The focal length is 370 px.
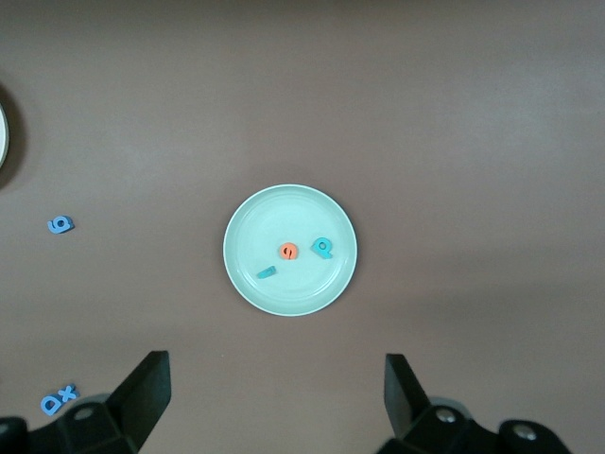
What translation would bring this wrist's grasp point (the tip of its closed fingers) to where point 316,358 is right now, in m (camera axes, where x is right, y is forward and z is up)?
(0.029, 0.424, -0.150)

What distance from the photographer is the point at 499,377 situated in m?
0.585

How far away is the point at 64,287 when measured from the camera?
58.3 centimetres

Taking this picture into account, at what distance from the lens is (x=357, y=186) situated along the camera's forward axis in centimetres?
55.7

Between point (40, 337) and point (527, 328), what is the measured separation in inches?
30.95

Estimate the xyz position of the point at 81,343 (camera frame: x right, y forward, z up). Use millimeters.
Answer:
(-365, 593, -189)

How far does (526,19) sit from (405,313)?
0.470 m

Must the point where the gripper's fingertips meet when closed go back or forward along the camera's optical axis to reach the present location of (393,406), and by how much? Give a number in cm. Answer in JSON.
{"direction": "back", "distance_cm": 3.1}

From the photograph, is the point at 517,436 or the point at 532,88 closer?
the point at 517,436

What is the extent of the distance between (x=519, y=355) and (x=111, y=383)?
26.23 inches

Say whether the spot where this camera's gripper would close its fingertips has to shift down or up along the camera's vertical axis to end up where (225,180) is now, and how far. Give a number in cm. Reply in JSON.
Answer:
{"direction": "up", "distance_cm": 13.4}

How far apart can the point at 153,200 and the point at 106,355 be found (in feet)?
0.878

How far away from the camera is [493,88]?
1.764 ft

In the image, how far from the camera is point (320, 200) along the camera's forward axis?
54.4 cm

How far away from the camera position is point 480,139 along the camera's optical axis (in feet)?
1.791

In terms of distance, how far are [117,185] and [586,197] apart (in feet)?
2.360

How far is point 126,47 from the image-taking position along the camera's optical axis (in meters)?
0.541

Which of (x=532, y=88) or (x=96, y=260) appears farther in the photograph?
(x=96, y=260)

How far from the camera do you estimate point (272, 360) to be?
0.590 meters

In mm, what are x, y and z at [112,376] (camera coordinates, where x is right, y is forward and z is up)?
(-318, 598, -245)

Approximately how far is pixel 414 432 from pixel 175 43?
59.4cm

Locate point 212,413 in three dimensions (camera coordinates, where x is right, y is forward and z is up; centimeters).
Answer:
(-15.3, 60.2, -30.7)

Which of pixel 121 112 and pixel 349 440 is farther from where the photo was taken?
pixel 349 440

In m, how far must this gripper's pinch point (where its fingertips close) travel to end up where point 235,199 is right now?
0.423

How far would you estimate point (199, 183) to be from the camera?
1.841 feet
